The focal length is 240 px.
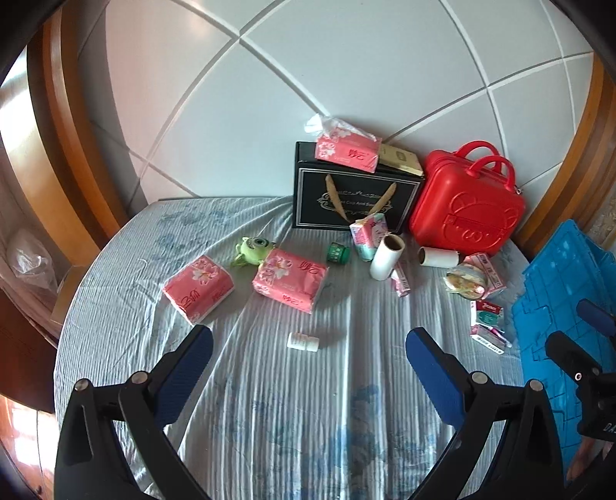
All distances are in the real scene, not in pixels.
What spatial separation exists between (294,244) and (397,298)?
0.26 metres

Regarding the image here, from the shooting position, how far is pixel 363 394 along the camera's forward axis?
0.35 metres

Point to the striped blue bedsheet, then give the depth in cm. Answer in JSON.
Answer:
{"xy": [269, 384], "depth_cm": 35.1}

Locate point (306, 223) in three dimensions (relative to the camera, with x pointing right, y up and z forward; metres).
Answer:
(-0.003, 0.087, 0.559)

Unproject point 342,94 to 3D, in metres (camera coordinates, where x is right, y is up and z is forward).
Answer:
(0.078, 0.366, 0.426)

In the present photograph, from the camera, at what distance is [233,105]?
0.44 metres

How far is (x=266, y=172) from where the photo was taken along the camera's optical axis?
59.0cm

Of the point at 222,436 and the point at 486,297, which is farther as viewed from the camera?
the point at 486,297

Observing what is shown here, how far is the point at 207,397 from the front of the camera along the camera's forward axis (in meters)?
0.32

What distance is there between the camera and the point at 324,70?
38.1 cm

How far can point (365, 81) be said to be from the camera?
396mm

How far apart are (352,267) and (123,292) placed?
533 mm

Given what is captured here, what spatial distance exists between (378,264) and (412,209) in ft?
0.57

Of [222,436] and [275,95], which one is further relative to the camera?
[275,95]

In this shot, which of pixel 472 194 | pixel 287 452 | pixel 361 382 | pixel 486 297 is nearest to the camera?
pixel 287 452

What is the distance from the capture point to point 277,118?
1.549 feet

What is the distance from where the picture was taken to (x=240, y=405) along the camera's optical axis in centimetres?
32.3

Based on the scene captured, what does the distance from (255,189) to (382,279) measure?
1.357 ft
